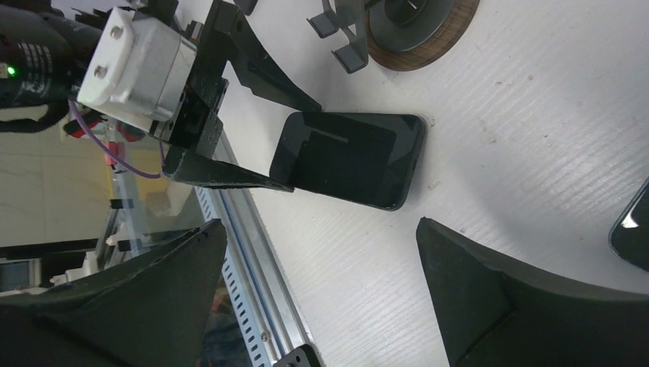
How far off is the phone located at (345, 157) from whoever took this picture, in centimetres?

about 26.9 cm

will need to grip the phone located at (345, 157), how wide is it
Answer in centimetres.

about 7.0 cm

